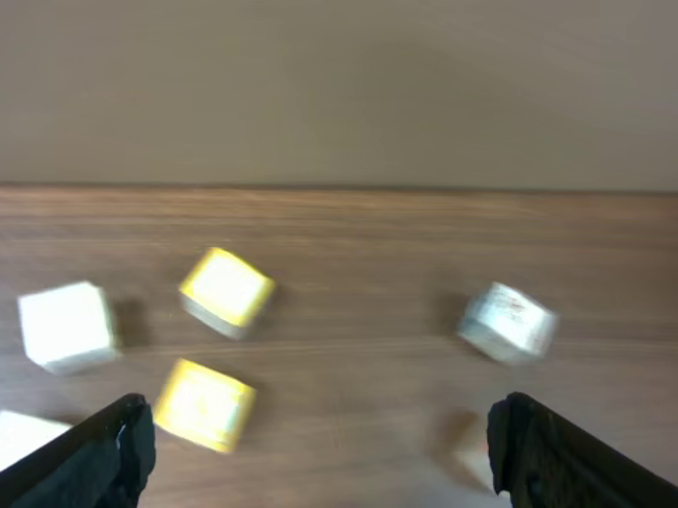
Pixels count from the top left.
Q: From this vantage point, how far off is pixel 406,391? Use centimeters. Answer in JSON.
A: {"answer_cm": 26}
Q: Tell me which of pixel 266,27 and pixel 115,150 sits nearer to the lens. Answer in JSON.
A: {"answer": "pixel 266,27"}
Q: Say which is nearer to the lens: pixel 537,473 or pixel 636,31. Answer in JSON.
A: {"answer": "pixel 537,473"}
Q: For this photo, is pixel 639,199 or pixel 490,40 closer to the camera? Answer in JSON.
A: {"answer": "pixel 490,40"}
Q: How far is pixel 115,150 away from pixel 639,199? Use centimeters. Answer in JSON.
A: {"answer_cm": 38}
